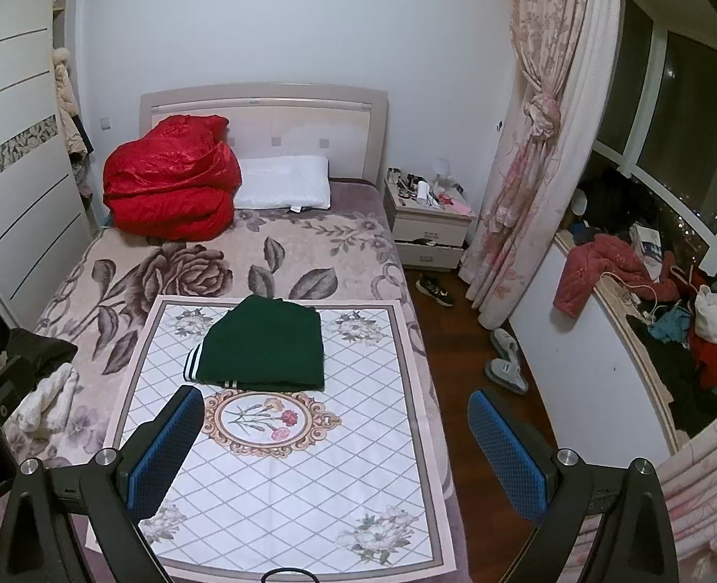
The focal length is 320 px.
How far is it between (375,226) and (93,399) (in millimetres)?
1261

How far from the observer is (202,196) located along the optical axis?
3.586 ft

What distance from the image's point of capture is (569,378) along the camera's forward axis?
3.623 ft

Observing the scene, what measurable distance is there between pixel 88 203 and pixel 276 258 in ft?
5.297

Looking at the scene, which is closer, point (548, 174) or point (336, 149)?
point (548, 174)

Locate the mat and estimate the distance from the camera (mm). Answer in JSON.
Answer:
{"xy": [297, 472], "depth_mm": 614}

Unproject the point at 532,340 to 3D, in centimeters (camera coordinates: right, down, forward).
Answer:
(86.8, 23.8, 139.2)

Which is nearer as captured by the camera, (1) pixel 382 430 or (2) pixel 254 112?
(1) pixel 382 430

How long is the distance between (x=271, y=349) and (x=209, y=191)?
74.9cm

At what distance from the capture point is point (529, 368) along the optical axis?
1.403m

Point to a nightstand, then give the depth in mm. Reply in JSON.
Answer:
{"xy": [428, 225], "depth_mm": 1657}

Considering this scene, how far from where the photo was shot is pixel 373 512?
0.569m

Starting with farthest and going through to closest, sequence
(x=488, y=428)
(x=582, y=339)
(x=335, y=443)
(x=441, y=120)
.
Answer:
1. (x=441, y=120)
2. (x=582, y=339)
3. (x=335, y=443)
4. (x=488, y=428)

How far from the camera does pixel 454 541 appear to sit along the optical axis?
528mm

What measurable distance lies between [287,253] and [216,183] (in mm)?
436

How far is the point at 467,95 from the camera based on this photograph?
1.453m

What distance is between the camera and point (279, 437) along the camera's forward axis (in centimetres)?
67.0

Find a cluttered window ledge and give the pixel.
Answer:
(647,308)

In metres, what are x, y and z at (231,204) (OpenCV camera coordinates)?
(-0.547, -0.383, 1.264)

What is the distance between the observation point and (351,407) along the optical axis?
761 mm
